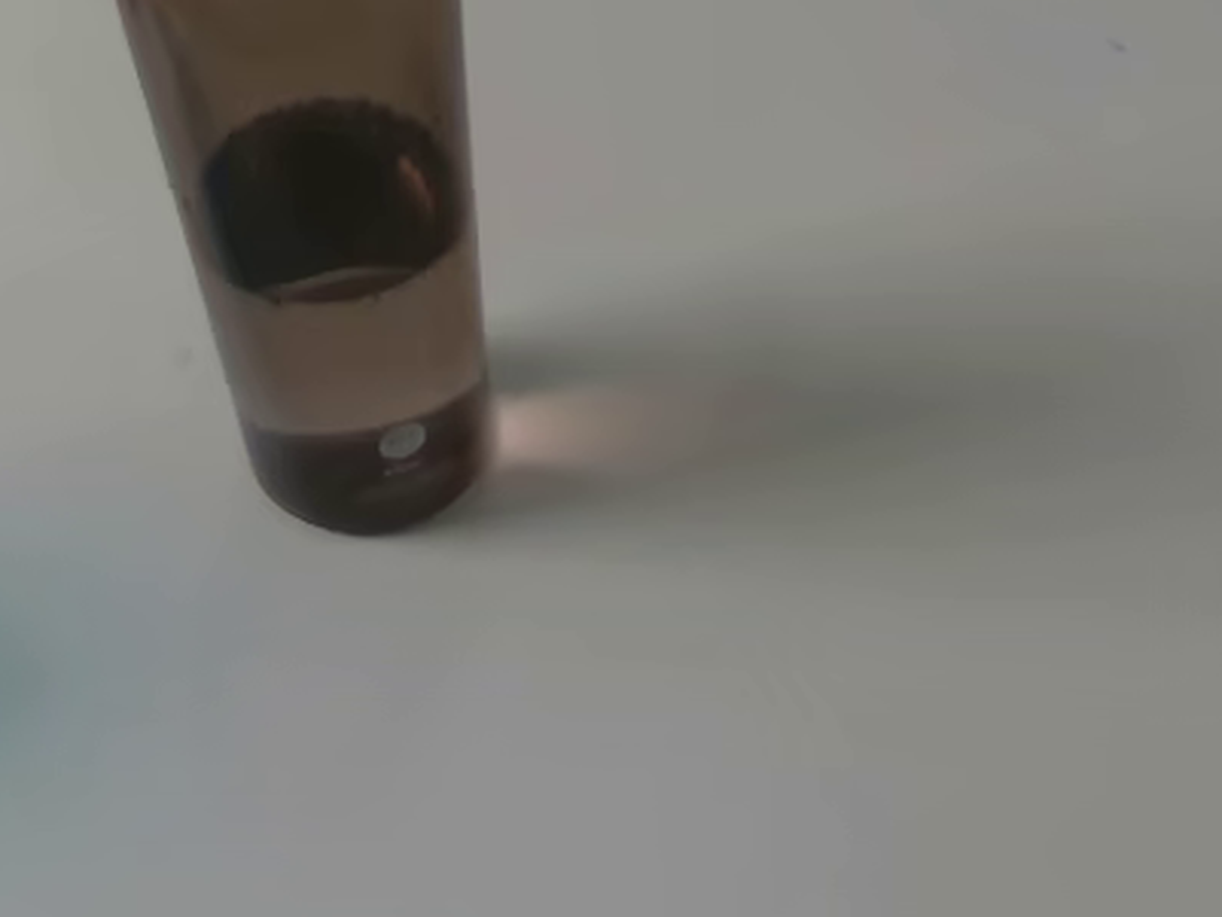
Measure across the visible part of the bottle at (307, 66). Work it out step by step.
True size ≈ 6.0 cm
Opposite edges: (141, 79), (460, 56)
Apparent size = √((460 − 141)² + (79 − 56)²) = 320 px
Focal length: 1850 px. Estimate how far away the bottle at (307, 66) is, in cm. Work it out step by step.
Depth = focal length × true size ÷ apparent size = 1850 × 6.0 ÷ 320 = 34.7 cm
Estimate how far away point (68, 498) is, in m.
0.460
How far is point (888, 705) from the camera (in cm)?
42.3
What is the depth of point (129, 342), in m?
0.491
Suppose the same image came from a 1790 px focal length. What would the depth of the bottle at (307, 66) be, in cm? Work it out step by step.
Depth = focal length × true size ÷ apparent size = 1790 × 6.0 ÷ 320 = 33.6 cm
